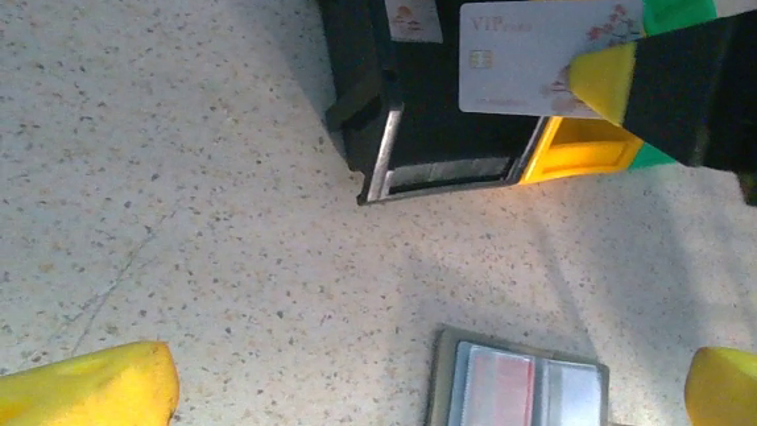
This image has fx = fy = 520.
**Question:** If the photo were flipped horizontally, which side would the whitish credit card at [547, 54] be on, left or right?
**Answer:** left

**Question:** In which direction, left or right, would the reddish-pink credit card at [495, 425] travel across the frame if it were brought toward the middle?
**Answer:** left

